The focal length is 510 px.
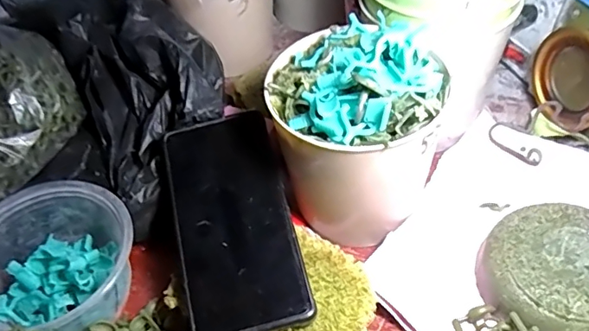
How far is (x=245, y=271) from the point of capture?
315 millimetres

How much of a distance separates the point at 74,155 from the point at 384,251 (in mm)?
260

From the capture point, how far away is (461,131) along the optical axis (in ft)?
1.424

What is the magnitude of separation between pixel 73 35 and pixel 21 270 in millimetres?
204

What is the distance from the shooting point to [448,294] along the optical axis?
0.347 meters

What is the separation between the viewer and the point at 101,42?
1.460ft

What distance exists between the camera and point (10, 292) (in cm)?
34.3

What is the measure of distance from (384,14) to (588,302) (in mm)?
227

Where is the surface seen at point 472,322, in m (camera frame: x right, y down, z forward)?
(0.119, 0.105, 0.331)

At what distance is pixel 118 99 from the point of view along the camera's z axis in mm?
437

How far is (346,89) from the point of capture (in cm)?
30.5

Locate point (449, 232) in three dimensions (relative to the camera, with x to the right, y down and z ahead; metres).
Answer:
(0.116, 0.050, 0.379)

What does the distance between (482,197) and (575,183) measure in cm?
7.4

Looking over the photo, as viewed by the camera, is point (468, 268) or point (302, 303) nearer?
point (302, 303)

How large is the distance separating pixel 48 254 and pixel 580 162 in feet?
1.346

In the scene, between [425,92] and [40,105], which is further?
[40,105]

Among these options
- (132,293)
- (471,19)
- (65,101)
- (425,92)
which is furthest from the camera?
(65,101)

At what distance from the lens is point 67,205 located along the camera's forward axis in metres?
0.372

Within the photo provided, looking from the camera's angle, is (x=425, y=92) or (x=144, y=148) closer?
(x=425, y=92)

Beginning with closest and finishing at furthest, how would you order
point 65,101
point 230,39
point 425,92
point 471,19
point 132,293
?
point 425,92 → point 471,19 → point 132,293 → point 65,101 → point 230,39

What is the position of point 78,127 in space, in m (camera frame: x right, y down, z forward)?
(-0.181, -0.031, 0.434)

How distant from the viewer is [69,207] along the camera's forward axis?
0.373 metres

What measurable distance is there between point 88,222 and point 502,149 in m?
0.344
